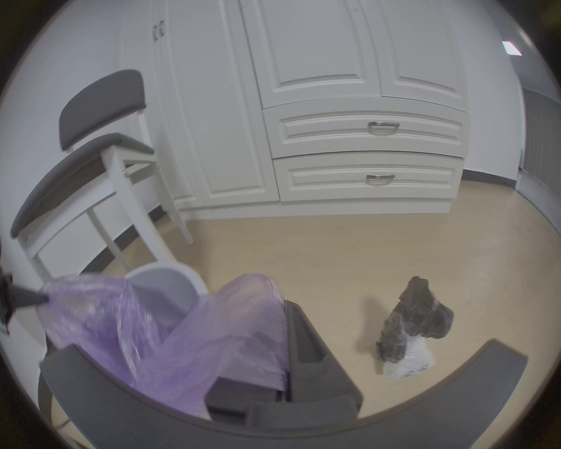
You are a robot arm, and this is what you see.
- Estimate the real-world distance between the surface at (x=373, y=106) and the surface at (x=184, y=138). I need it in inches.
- roughly 29.5 inches
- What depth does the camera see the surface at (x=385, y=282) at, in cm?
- roughly 33.1 centimetres
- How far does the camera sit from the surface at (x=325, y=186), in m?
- roughly 0.566 metres
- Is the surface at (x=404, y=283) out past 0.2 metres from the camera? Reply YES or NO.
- YES
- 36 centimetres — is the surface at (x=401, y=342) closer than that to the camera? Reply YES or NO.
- YES
